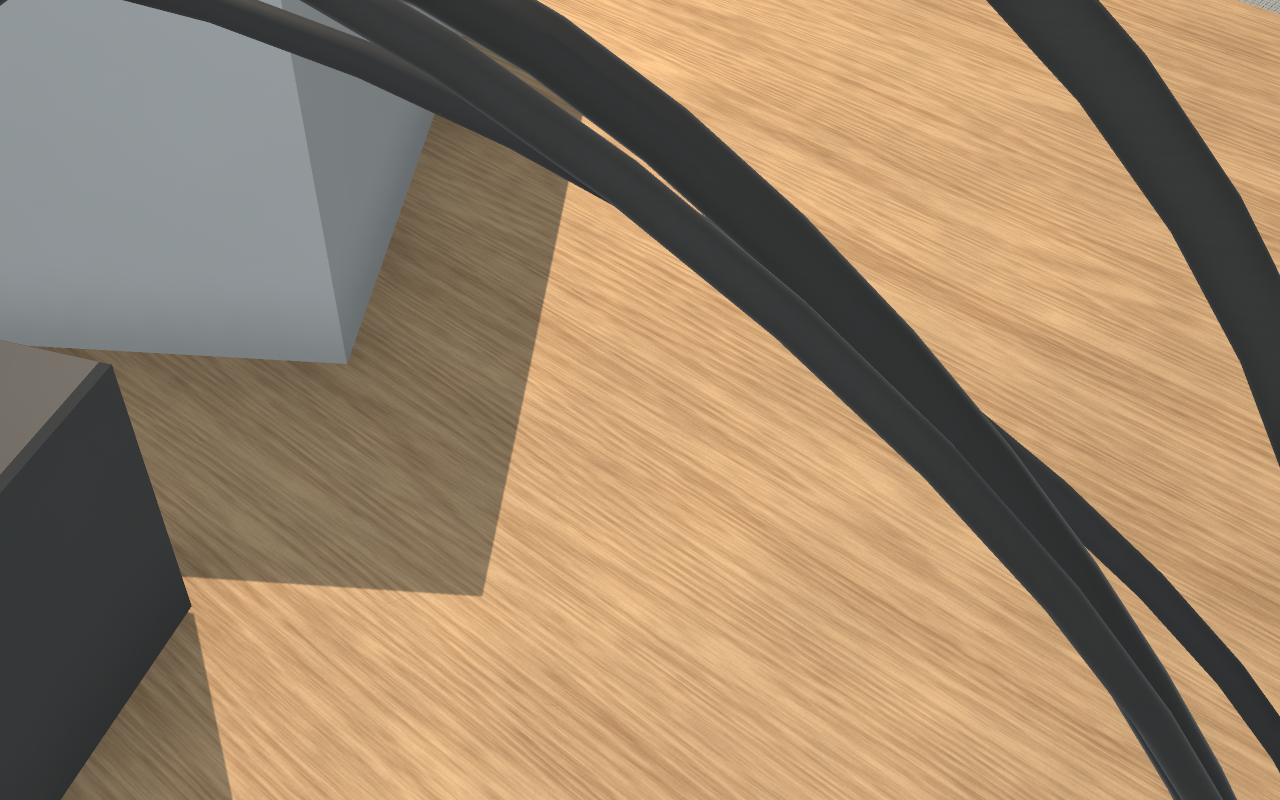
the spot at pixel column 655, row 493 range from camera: 48.2 centimetres.
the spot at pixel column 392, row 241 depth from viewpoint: 58.6 centimetres.
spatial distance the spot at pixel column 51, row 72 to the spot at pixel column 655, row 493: 23.7 centimetres.
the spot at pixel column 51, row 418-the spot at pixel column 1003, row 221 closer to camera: The spot at pixel column 51, row 418.
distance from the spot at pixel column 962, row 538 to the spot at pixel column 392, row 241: 26.2 centimetres.
